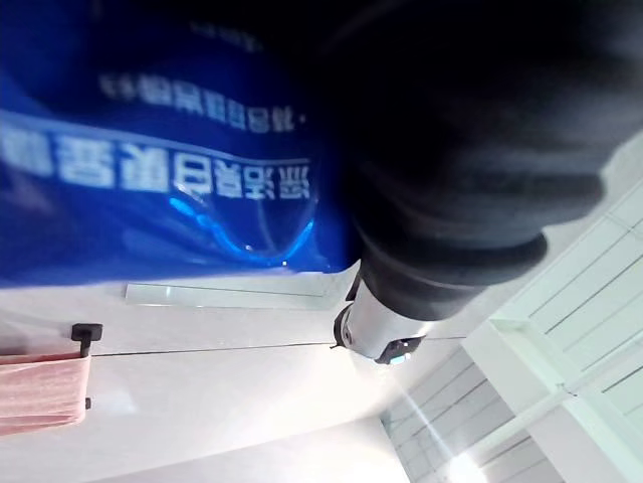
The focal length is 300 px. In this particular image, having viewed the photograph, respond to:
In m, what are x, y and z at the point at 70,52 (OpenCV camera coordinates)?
(-0.107, -0.081, 0.124)

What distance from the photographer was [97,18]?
12.6 centimetres

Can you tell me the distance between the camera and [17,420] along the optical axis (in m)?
0.66

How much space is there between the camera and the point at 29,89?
119mm

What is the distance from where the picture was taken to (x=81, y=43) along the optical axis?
12.5cm

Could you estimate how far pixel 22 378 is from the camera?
24.61 inches

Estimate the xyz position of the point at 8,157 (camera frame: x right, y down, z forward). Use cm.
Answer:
(-12.7, -3.7, 11.8)

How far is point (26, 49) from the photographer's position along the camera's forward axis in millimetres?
116

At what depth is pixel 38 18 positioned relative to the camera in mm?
114

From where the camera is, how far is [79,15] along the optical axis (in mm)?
122

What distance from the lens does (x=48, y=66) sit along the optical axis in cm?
12.1

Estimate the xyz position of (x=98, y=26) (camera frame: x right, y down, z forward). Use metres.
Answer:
(-0.097, -0.094, 0.127)
